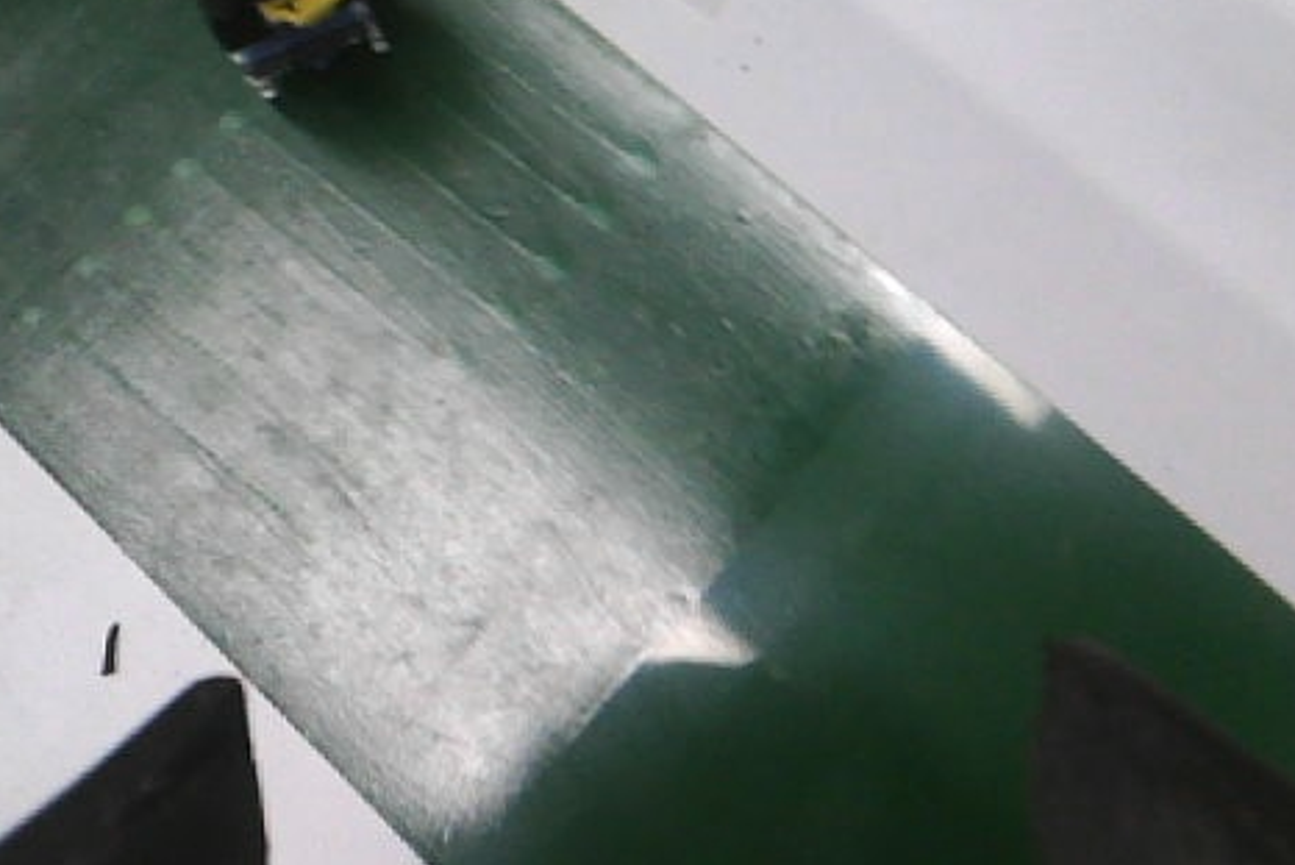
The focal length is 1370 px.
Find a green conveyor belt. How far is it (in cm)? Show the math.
Pixel: (596, 507)
Endpoints: (309, 732), (779, 187)
Size in pixels = √((779 - 309)² + (732 - 187)²) = 720 px
Physical size ≈ 14.3 cm
Distance = focal length × physical size / size in pixels = 1370 × 14.3 / 720 = 27.2 cm
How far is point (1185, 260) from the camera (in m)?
0.35
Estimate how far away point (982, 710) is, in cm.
25.7
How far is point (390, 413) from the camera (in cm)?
27.6
